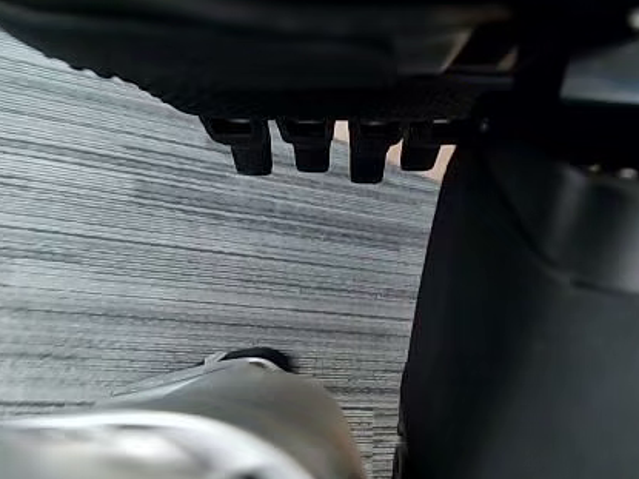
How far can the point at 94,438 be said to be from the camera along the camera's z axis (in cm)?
6.3

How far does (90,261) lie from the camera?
55.4 centimetres

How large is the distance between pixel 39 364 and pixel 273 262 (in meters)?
0.28

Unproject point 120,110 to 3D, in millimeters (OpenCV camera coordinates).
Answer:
(-247, -162, 600)

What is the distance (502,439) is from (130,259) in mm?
570

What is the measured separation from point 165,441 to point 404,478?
3.6 cm

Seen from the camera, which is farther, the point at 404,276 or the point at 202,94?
the point at 404,276

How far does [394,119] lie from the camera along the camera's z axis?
2.99 inches

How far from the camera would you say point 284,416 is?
83mm

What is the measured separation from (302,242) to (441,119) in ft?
1.83

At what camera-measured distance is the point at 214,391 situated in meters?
0.09

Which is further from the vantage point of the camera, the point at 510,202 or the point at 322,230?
the point at 322,230

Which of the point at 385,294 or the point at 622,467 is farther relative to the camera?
the point at 385,294

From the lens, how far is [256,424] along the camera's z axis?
0.239 feet

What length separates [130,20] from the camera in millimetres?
47

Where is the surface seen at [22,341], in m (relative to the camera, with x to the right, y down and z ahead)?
(-0.319, 0.110, 0.519)

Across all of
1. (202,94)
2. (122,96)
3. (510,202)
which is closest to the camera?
(510,202)

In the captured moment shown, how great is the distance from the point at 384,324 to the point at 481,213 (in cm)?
60.5

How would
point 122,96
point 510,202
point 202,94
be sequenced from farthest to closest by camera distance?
point 122,96, point 202,94, point 510,202

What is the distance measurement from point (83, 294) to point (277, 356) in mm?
236

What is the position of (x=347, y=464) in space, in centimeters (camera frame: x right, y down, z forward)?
(0.5, 4.0, 8.2)

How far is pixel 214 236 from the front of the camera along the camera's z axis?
1.970ft

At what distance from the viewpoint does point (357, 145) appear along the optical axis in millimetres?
139
